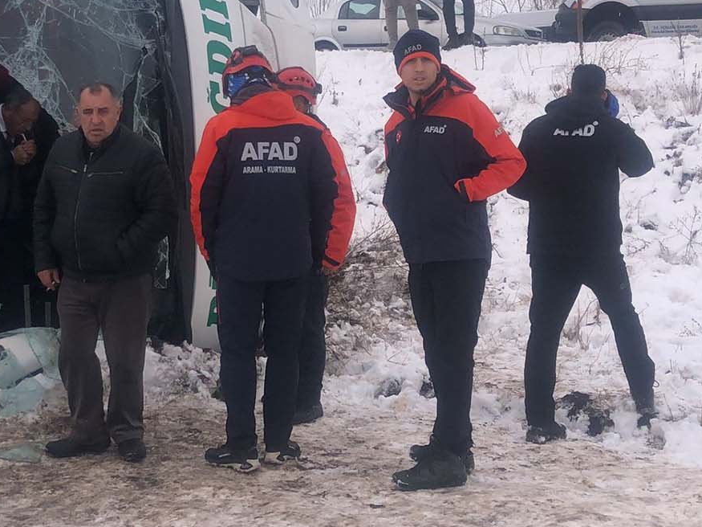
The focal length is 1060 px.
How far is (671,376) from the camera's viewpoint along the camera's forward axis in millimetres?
5944

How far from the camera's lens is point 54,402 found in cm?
527

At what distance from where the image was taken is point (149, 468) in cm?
458

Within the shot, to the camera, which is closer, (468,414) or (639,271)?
(468,414)

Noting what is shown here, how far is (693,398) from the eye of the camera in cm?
558

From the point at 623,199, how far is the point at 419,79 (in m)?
5.73

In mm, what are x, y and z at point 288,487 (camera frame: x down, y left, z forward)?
(909, 259, 4368)

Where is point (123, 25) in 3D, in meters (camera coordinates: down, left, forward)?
(-1.25, 1.19, 5.44)

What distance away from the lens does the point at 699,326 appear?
6.89 metres

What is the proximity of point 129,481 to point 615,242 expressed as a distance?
246 cm

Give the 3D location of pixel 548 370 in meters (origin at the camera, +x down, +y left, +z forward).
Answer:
(0.49, -0.90, 5.08)

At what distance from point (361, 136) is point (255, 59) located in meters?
6.99

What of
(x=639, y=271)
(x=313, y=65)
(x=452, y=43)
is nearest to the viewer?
(x=313, y=65)

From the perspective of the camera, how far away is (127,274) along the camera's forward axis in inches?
181

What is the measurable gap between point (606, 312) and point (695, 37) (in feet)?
28.6

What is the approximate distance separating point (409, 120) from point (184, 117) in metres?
1.40

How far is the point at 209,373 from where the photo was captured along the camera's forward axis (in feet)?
19.3

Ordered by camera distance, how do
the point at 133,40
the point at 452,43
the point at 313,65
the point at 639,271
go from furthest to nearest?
the point at 452,43 > the point at 639,271 > the point at 313,65 > the point at 133,40

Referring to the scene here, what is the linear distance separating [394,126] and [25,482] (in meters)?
2.17

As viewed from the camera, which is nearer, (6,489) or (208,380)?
(6,489)

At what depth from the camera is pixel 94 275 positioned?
15.0 ft

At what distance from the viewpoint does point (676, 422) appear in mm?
5136

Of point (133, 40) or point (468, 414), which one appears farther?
point (133, 40)
